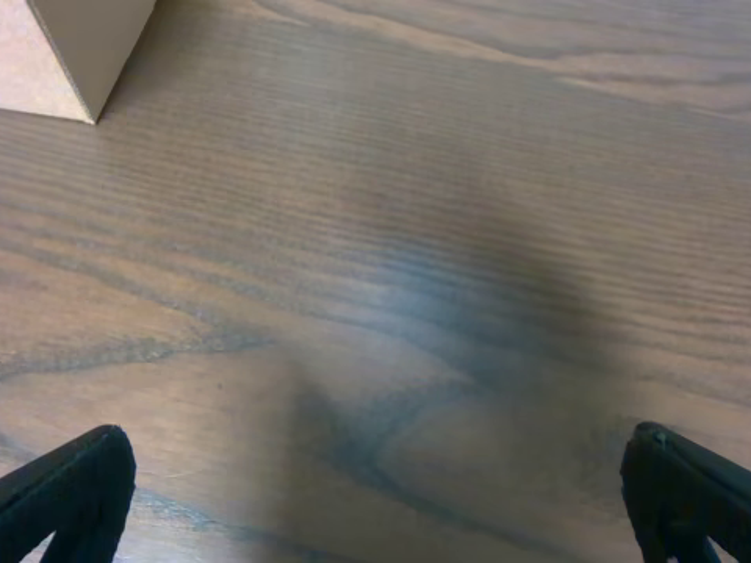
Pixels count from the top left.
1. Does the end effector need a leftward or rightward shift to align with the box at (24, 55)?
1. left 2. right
1
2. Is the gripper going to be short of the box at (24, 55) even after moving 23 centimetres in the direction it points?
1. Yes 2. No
2
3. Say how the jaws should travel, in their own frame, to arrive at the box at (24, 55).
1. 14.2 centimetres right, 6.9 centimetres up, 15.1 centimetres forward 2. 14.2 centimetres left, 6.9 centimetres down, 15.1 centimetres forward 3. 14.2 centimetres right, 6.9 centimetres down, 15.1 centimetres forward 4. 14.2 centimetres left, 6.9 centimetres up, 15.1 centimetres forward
4
